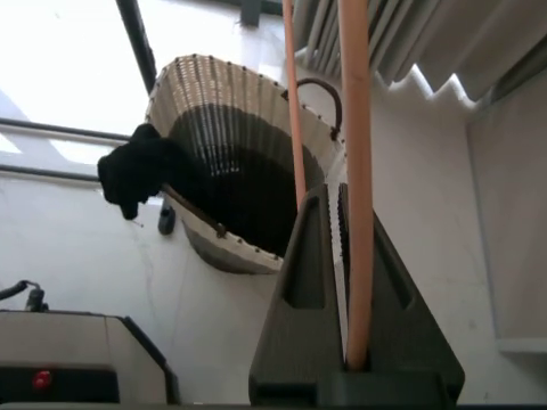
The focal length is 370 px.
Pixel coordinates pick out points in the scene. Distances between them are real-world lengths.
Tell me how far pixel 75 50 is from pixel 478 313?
1.61 meters

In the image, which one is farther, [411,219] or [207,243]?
[411,219]

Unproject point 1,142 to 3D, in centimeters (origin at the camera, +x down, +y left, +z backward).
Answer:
(-17.4, 75.9, -107.8)

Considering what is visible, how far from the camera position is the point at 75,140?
110.3 centimetres

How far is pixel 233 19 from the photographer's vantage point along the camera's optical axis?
1264 millimetres

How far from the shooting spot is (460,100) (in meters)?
1.48

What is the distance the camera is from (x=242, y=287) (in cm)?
110.8

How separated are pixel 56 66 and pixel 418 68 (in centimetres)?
125.7

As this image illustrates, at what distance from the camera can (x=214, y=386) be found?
1042mm

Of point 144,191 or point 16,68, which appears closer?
point 144,191

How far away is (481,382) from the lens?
123.0 cm

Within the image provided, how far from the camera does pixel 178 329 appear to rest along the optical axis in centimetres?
106.1

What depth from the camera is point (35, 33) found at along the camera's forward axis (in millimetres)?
1155

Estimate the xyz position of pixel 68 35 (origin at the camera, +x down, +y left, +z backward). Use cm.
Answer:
(-51.9, 62.5, -116.6)

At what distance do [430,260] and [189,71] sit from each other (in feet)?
3.38

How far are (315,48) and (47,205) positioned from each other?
953mm

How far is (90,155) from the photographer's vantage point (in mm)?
1099

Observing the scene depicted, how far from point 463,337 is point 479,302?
0.15 m

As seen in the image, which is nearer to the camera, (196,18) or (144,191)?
(144,191)

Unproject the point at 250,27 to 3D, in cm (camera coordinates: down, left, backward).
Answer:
(-61.2, 7.8, -127.6)

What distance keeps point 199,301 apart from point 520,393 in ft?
3.86
